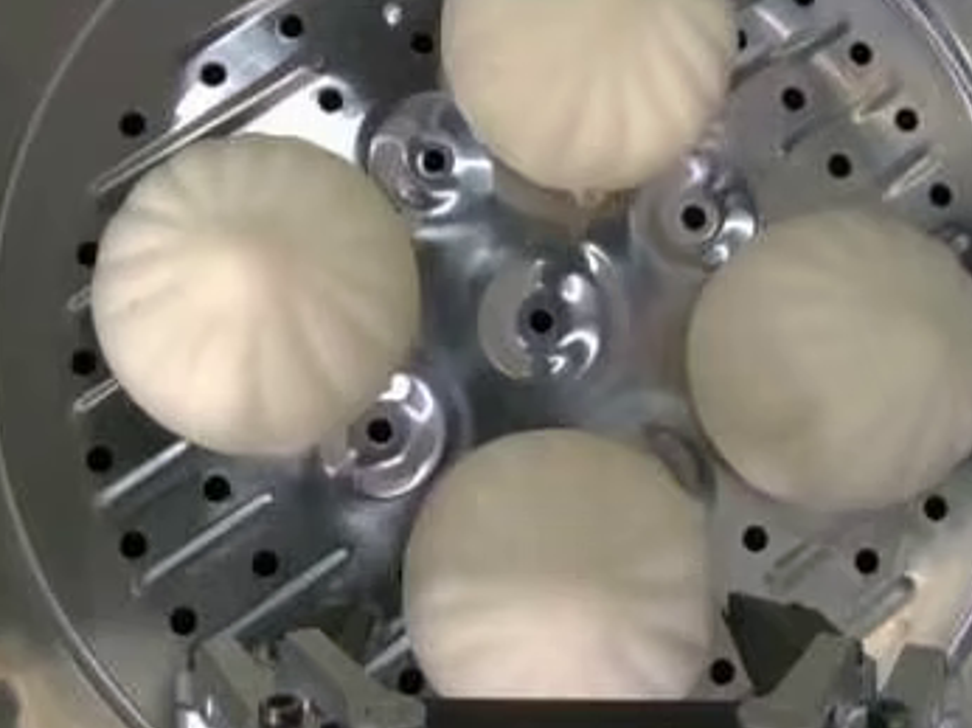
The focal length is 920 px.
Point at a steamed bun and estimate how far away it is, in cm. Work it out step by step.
Location: (254, 299)
Edges: (139, 406), (368, 178)
Apparent size = √((368 - 139)² + (406 - 178)²) = 323 px
Actual size ≈ 7.2 cm
Distance from the camera = focal length · actual size / apparent size = 920 · 7.2 / 323 = 20.5 cm
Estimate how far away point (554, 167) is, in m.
0.229
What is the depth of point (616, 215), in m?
0.248
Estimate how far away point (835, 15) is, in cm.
25.6
